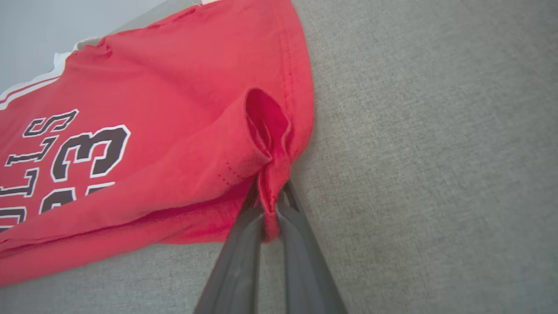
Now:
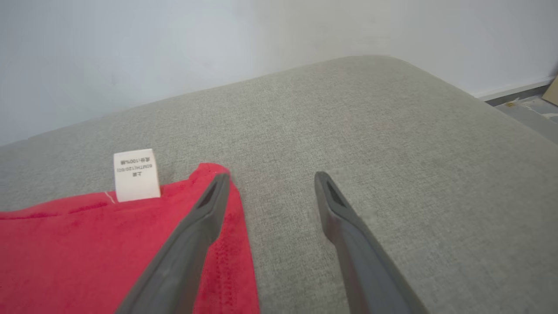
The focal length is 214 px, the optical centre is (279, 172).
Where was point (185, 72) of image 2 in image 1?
out of view
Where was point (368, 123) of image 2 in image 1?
out of view
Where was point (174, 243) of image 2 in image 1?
on the gripper
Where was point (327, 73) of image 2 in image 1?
out of view
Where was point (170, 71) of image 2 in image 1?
out of view
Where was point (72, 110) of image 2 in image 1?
[133, 13]
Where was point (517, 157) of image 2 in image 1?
out of view
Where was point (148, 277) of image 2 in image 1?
on the gripper
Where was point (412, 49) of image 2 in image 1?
out of view
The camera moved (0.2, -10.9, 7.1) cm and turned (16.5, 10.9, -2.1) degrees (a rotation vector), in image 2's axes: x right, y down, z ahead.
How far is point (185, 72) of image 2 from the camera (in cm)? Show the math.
In image 1: out of view, so can't triangulate
Estimated depth ≈ 40.2 cm
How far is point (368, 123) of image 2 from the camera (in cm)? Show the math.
In image 1: out of view, so can't triangulate
Estimated depth ≈ 18.3 cm
